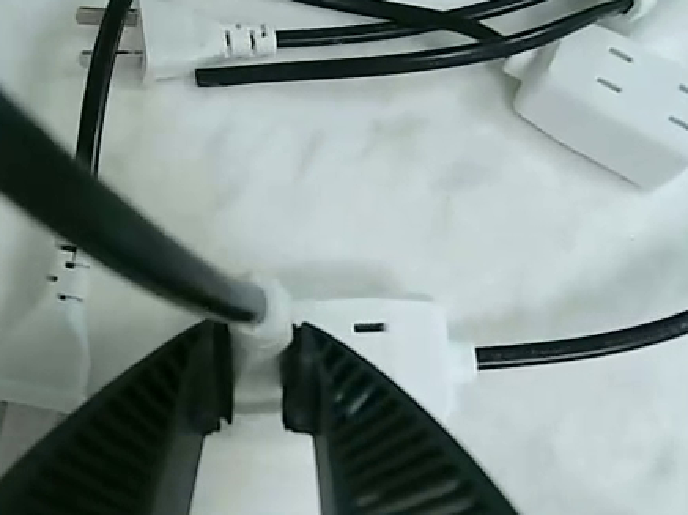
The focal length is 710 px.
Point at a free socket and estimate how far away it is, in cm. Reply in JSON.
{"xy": [610, 101], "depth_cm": 19.4}
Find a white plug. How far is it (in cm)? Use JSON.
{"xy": [265, 311], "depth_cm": 12.4}
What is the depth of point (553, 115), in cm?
20.1
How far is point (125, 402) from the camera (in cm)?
11.1
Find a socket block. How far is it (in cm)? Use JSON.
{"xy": [397, 344], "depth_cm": 16.1}
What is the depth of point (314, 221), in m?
0.192
